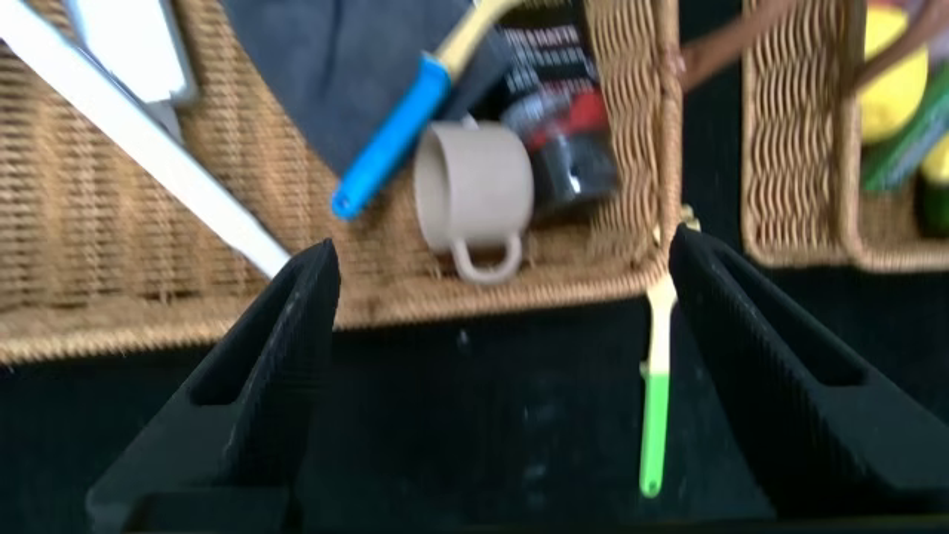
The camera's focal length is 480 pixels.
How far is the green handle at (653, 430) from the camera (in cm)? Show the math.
Physical size ≈ 7.6 cm
Opposite edges: (650, 497), (657, 376)
Size in the image = √((657 - 650)² + (497 - 376)²) = 121 px
Distance = focal length × physical size / size in the image = 480 × 7.6 / 121 = 30.1 cm
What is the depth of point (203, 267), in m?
0.21
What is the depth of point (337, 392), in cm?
23.9
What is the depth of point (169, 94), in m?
0.19
